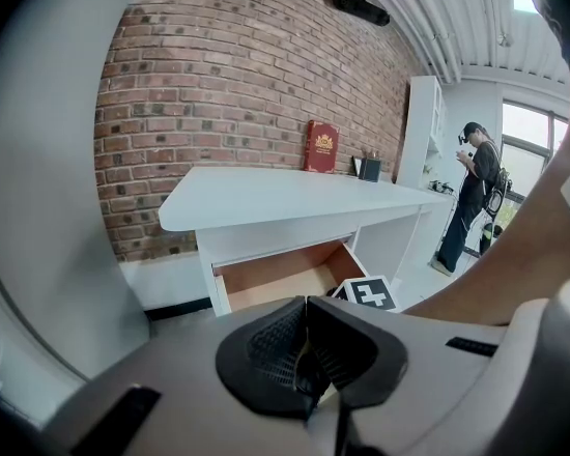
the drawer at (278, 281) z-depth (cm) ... 35.4
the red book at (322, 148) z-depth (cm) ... 77.9
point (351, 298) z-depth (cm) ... 17.6
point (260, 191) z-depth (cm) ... 22.7
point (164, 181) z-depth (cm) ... 54.6
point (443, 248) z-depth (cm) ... 111.3
